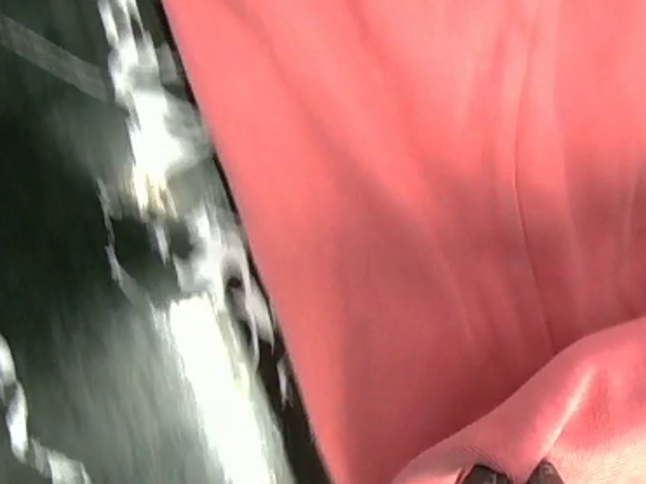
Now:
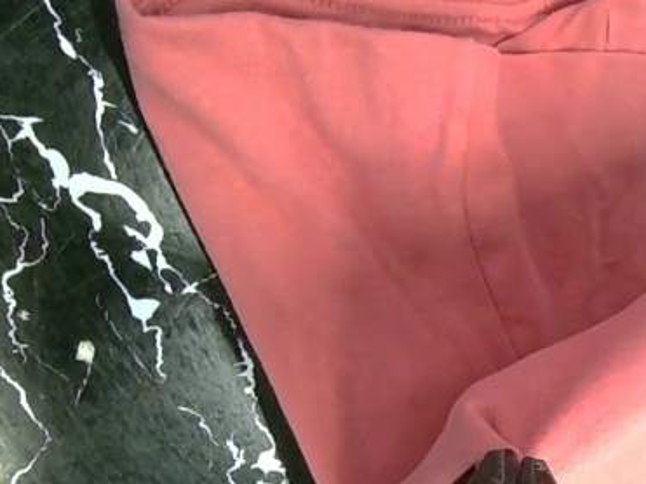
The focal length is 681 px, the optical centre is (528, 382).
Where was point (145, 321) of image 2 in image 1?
out of view
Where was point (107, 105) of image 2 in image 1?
out of view
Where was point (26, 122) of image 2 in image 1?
out of view
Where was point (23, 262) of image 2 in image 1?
out of view
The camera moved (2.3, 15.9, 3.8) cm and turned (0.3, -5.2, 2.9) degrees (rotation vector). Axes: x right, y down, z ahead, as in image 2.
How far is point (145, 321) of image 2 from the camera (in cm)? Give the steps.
In image 1: out of view, so can't triangulate
Depth by eye ≈ 21.1 cm
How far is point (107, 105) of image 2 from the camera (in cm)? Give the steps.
In image 1: out of view, so can't triangulate
Depth by eye ≈ 18.8 cm
